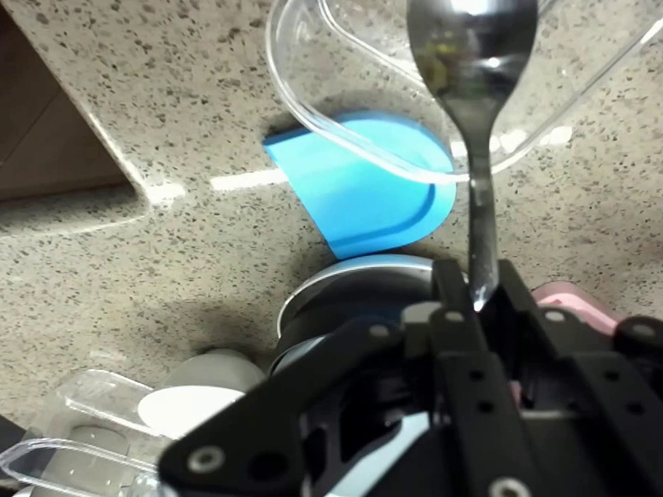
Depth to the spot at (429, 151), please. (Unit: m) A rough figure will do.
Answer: about 0.30 m
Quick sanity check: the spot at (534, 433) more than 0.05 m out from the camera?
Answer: yes
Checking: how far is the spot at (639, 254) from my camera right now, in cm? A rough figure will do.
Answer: about 37 cm
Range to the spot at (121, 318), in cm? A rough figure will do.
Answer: about 48 cm
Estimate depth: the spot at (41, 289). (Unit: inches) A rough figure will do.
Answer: about 18 in
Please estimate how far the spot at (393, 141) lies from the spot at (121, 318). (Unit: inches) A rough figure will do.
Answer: about 12 in
